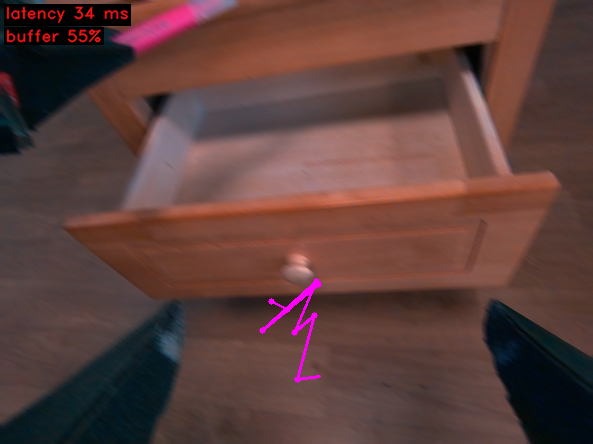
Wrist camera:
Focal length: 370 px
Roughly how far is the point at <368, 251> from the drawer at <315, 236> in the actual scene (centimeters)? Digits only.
5

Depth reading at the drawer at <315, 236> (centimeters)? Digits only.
28

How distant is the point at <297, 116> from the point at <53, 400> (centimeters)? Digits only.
47

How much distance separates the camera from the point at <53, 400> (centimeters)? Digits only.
6

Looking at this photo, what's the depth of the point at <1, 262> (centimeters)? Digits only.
90

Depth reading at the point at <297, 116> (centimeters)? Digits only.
49

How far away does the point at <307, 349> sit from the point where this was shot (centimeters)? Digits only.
61

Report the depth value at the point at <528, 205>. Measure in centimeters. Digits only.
24

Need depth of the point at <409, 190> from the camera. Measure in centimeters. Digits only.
25

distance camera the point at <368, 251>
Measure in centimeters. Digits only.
30

